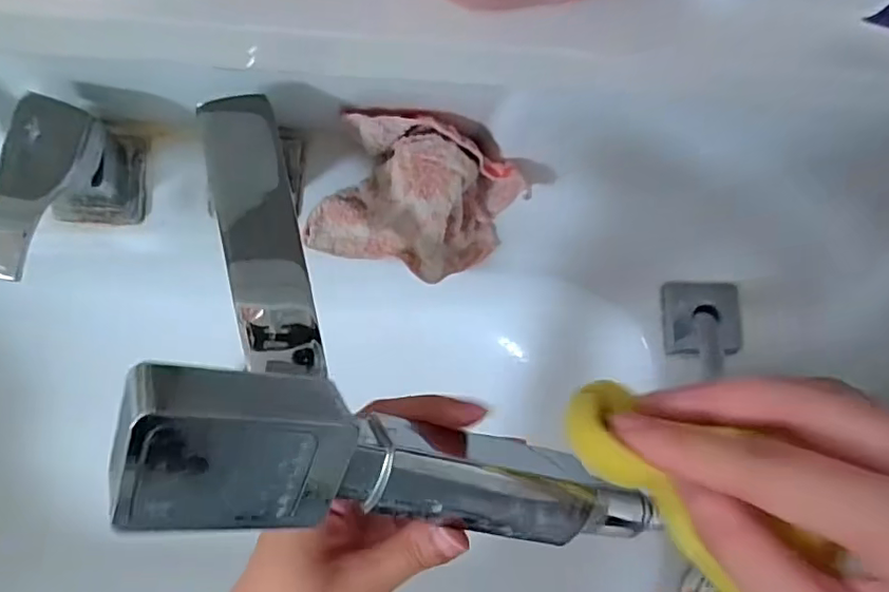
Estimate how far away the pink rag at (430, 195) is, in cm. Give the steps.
Endpoints: (342, 116), (520, 170)
Real size ≈ 12.9 cm
Apparent size = √((520 − 342)² + (170 − 116)²) = 186 px
Focal length ≈ 590 px
Distance = focal length × real size ÷ apparent size = 590 × 12.9 ÷ 186 = 40.9 cm
